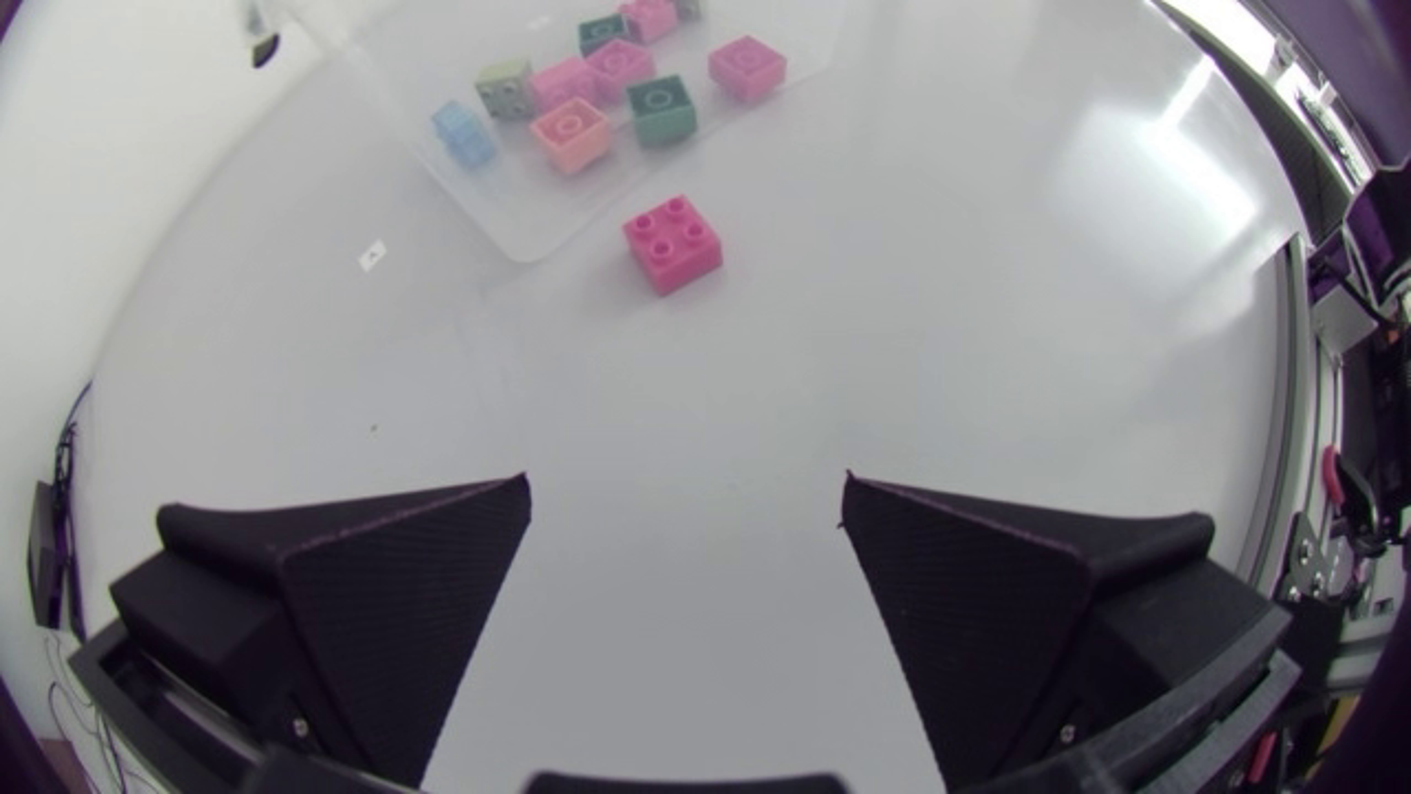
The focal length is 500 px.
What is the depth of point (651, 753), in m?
0.15
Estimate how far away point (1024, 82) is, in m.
0.26
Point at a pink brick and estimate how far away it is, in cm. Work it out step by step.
Location: (671, 243)
Endpoints: (637, 263), (709, 224)
Span in pixels = √((709 − 637)² + (263 − 224)²) = 82 px
Actual span ≈ 3.4 cm
Distance = focal length × actual span / span in pixels = 500 × 3.4 / 82 = 20.7 cm
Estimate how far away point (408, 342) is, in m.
0.22
